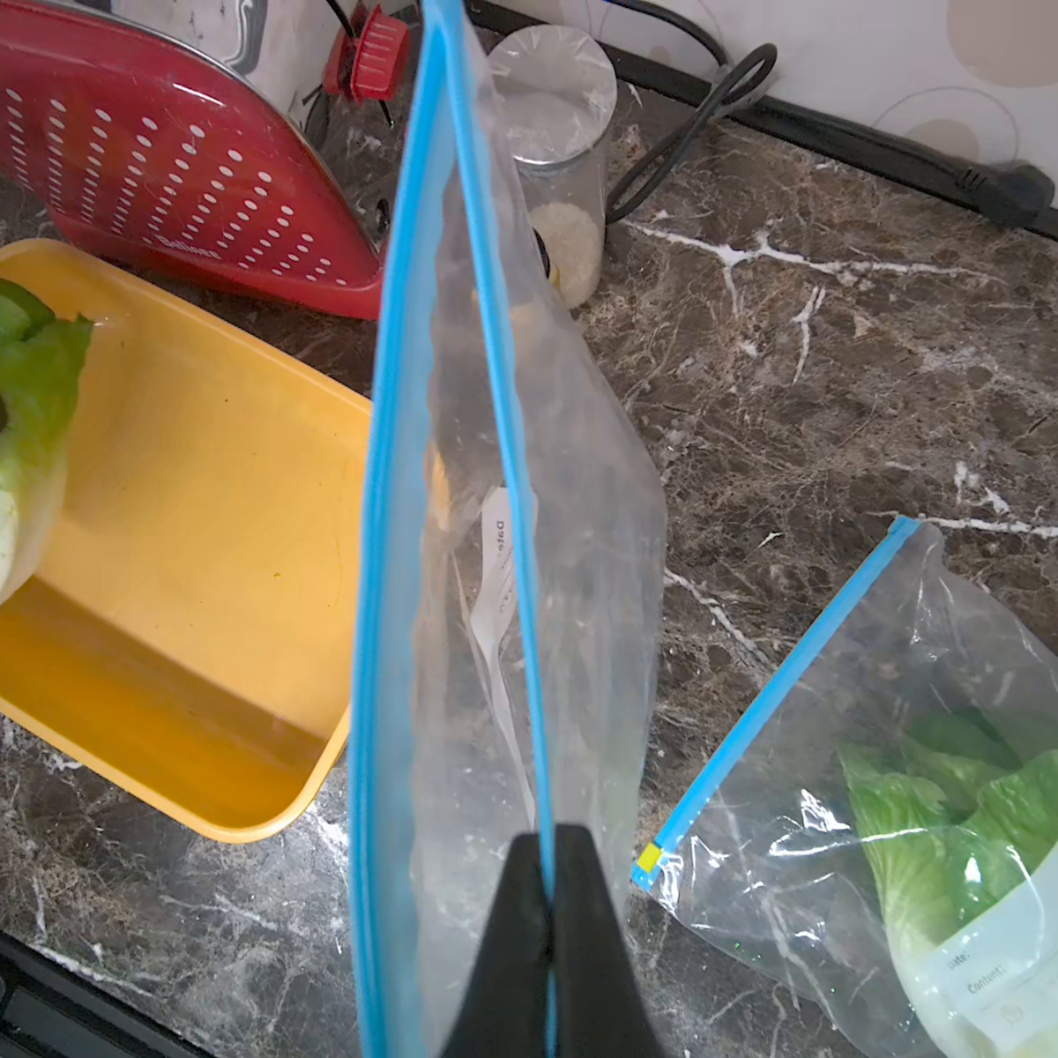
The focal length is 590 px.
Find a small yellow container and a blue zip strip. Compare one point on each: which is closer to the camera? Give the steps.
Small yellow container: pixel (167, 651), depth ≈ 41.5 cm
Blue zip strip: pixel (849, 597), depth ≈ 35.8 cm
Comparison: 35.8 < 41.5
Answer: blue zip strip
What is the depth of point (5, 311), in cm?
32.1
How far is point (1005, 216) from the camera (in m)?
0.419
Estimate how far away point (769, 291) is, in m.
0.428
